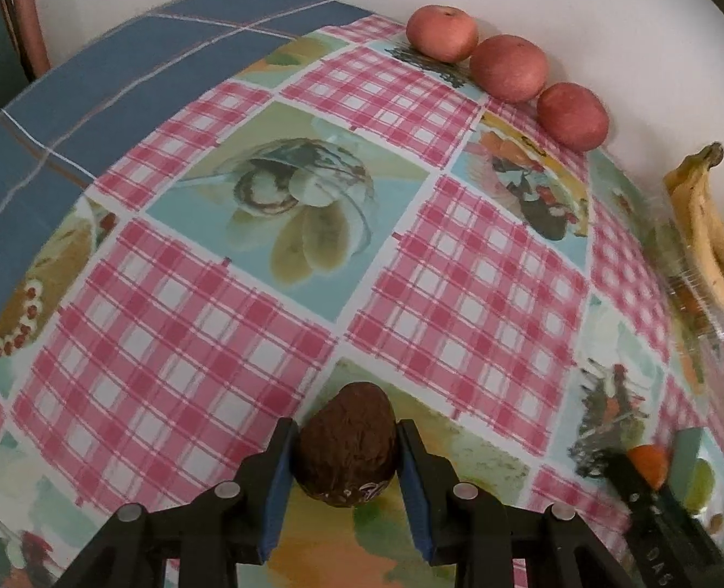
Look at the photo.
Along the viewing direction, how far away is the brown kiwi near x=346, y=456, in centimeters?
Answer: The camera is 8.9 cm from the brown kiwi near x=346, y=456.
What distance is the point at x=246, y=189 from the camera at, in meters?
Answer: The depth is 0.158 m.
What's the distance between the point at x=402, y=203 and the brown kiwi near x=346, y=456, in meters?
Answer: ~0.132 m
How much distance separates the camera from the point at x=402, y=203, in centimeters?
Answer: 17.5 cm or so.
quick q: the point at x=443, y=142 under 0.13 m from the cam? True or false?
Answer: False
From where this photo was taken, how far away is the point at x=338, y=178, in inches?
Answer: Its depth is about 6.8 in.
